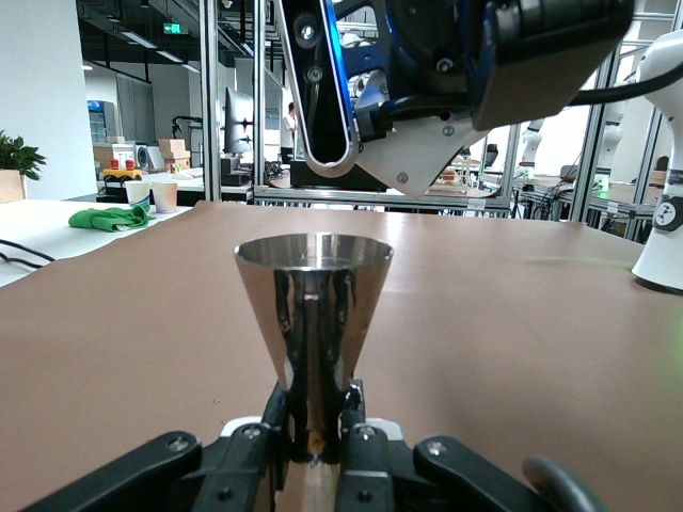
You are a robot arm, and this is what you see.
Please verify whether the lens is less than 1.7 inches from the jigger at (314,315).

No.

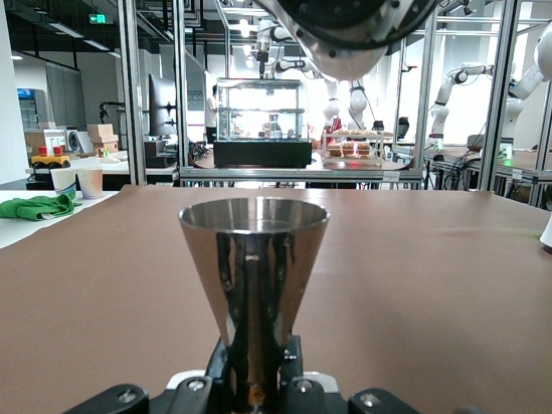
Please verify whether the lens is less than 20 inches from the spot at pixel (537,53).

No.

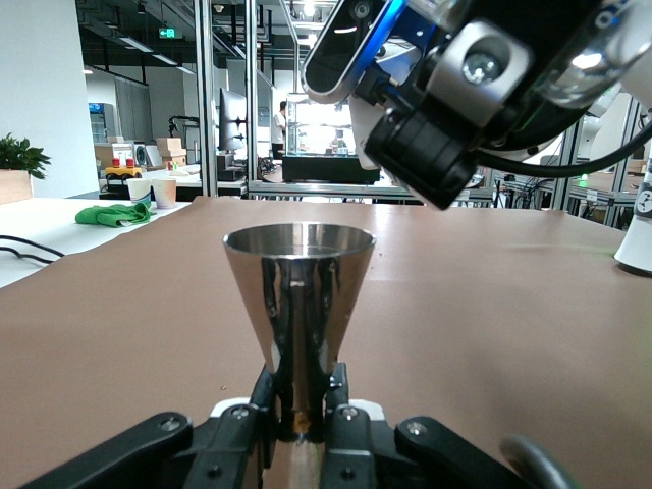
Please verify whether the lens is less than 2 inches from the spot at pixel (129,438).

No.

